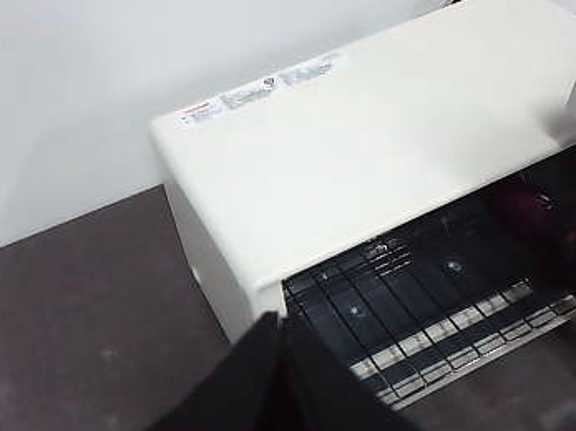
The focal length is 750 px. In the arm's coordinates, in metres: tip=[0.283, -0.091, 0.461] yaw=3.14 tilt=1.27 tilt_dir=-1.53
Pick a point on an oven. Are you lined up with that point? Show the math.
Oven: at (385, 135)
Spot straight below the gripper: below the image
Error right in the image ≈ 0.048 m
Error up in the image ≈ 0.378 m
Image right, in the arm's axes = (cos(yaw), sin(yaw)) = (cos(3.14), sin(3.14)) = (-1.000, 0.002)
Image up, in the arm's axes = (-sin(yaw), cos(yaw)) = (-0.002, -1.000)
Move = error right × image right + error up × image up = 0.048 × (-1.000, 0.002) + 0.378 × (-0.002, -1.000) = (-0.049, -0.378) m
New position = tip + move = (0.283, -0.091) + (-0.049, -0.378) = (0.234, -0.469) m
Distance to move = √((-0.049)² + (-0.378)²) = 0.381 m
Lined up (within 0.02 m)? 0.381 ≥ 0.02, so no
